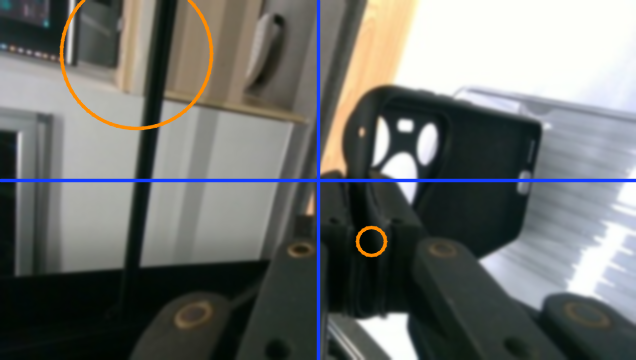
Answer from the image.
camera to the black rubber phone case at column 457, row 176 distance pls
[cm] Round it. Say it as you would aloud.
Fifteen centimetres
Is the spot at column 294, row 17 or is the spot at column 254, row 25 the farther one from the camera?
The spot at column 294, row 17
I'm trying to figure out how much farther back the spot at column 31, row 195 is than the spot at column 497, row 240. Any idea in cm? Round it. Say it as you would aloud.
Eighty-two centimetres
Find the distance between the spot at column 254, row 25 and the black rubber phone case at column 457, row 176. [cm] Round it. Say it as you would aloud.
One hundred twenty-eight centimetres
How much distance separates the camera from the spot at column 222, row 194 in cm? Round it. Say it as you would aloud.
One hundred thirty-eight centimetres
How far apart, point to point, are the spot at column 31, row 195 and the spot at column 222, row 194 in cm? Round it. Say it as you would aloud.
Sixty-one centimetres
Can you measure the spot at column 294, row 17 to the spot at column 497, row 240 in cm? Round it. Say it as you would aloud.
One hundred seventy-one centimetres
